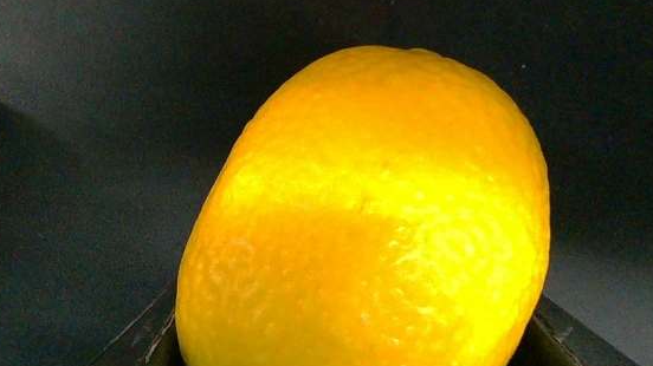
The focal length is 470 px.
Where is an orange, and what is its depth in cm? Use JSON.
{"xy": [366, 261], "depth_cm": 6.3}
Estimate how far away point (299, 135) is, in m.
0.07
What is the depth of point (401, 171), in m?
0.07
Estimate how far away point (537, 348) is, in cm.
7.9
